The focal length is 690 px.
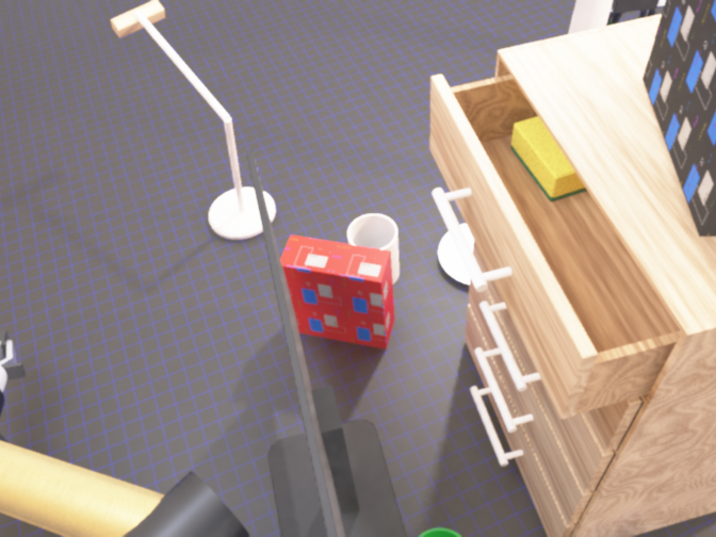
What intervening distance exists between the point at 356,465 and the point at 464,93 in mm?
570

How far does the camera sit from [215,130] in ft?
5.03

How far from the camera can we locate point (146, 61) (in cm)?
171.7

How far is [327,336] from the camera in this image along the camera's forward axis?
3.831 feet

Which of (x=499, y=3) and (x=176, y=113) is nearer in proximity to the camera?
(x=176, y=113)

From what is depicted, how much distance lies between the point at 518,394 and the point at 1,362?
0.74m

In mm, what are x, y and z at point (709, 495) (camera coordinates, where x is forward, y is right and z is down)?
(877, 446, 289)

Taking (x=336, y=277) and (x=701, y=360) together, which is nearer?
(x=701, y=360)

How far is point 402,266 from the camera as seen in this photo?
125.7 cm

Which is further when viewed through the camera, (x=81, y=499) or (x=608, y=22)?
(x=608, y=22)

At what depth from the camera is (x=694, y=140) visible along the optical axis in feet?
1.82

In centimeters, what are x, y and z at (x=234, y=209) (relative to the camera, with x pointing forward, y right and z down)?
(135.3, -24.2, -11.6)

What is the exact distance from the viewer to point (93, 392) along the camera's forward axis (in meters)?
1.14

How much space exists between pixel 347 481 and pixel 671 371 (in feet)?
1.56

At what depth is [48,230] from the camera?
1.38m

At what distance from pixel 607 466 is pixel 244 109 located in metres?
1.15

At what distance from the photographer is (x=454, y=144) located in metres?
0.69
